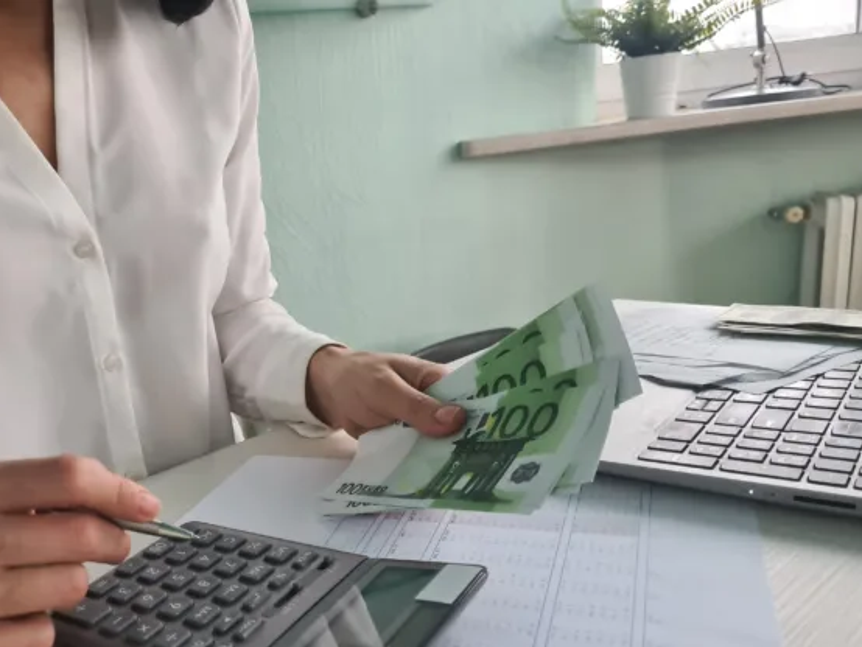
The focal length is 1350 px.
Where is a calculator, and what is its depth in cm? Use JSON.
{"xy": [268, 619], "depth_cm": 60.4}
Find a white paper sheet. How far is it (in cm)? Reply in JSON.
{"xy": [571, 598], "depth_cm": 62.5}
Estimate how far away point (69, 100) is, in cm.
85.1
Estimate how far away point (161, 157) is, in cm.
89.5
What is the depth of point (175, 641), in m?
0.596
